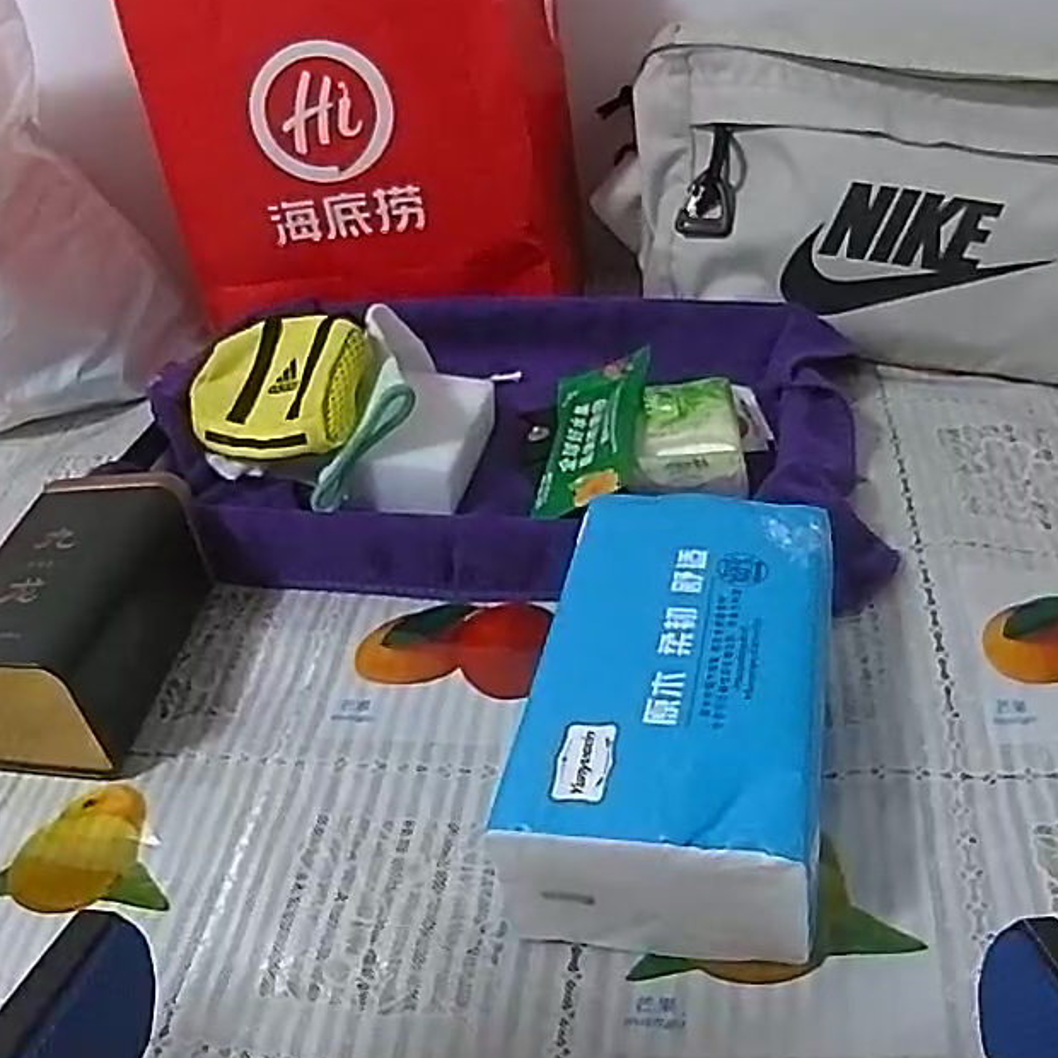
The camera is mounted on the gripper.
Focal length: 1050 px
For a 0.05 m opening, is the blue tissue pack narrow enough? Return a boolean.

False

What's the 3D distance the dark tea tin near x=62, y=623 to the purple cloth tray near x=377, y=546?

0.13 m.

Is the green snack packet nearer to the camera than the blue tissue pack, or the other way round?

The blue tissue pack.

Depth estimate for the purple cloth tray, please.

0.43 m.

